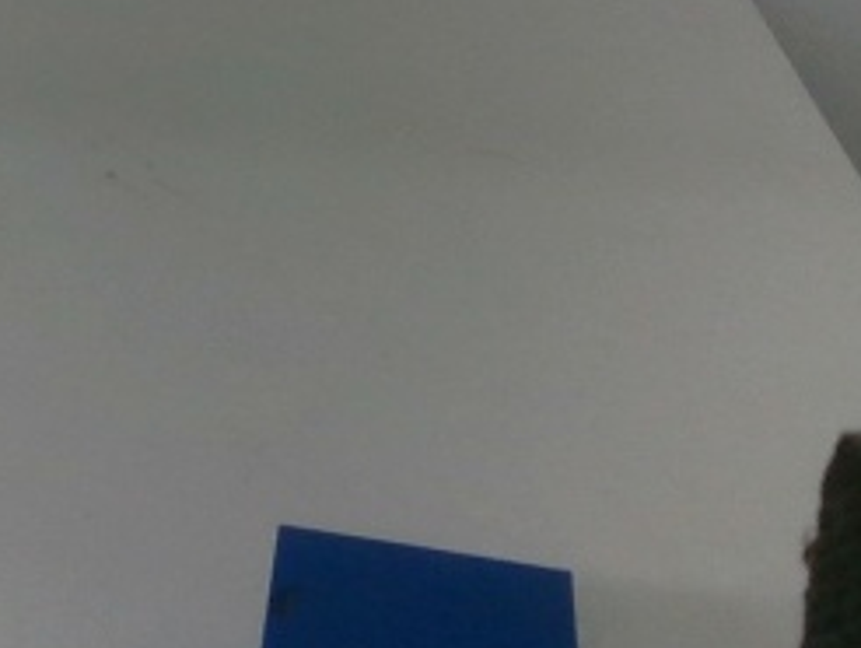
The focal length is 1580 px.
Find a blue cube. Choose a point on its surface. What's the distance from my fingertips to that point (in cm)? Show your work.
Where the fingertips would meet: at (347, 530), depth: about 11.9 cm
Blue cube: at (418, 632), depth: about 25.3 cm
Ahead = object depth - fingertip depth = 25.3 - 11.9 = 13.4 cm
Right of the fingertips: about 1.9 cm
Down from the fingertips: about 5.2 cm
Total distance = sqrt(ahead^2 + right^2 + down^2) = sqrt(13.4^2 + 1.9^2 + 5.2^2) = 14.5 cm
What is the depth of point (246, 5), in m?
0.557
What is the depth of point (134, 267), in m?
0.412
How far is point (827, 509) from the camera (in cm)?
11.5
